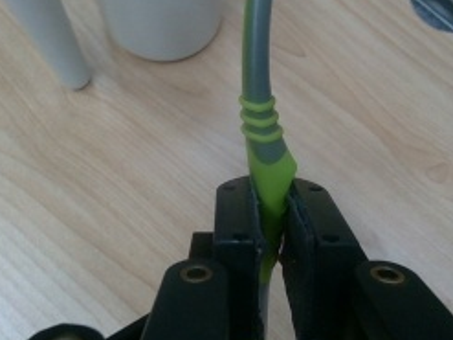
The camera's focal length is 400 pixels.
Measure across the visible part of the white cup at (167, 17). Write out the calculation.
True span ≈ 6.0 cm
Edges: (103, 17), (219, 17)
Span in pixels = 219 - 103 = 116 px
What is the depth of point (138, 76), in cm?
22.9
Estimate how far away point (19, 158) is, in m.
0.210
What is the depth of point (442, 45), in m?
0.255
